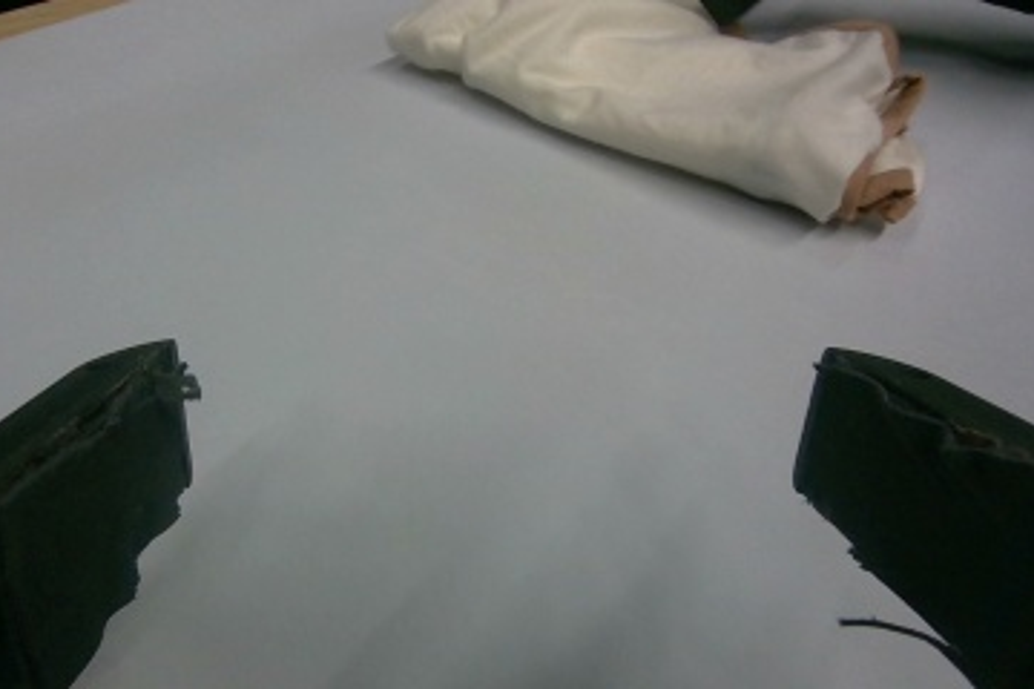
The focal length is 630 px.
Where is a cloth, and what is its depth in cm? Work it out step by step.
Pixel: (687, 99)
Opposite edges: (459, 76), (907, 129)
Size in pixels = √((907 - 459)² + (129 - 76)²) = 451 px
True size ≈ 18.0 cm
Depth = focal length · true size / size in pixels = 630 · 18.0 / 451 = 25.1 cm
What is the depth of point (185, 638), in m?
0.13
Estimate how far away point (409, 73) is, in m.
0.30
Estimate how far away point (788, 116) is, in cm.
22.4
